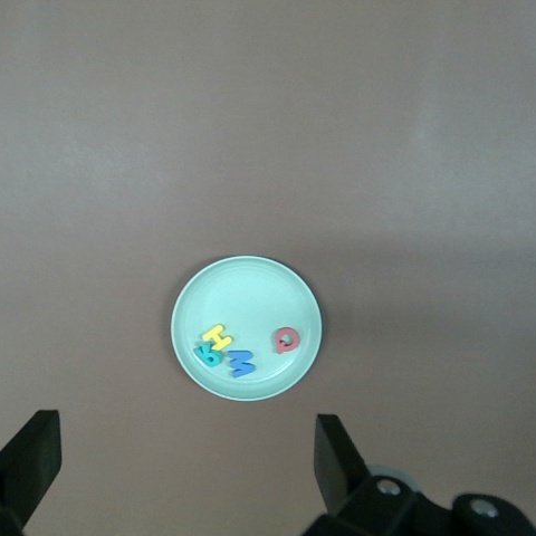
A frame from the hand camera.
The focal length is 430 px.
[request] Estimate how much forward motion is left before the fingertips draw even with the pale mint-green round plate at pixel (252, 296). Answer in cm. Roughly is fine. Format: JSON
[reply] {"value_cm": 43}
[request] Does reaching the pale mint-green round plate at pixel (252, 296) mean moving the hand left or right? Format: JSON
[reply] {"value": "right"}
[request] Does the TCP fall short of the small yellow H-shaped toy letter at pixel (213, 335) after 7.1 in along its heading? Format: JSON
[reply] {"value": true}
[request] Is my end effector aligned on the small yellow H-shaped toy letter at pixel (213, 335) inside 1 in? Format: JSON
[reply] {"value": false}
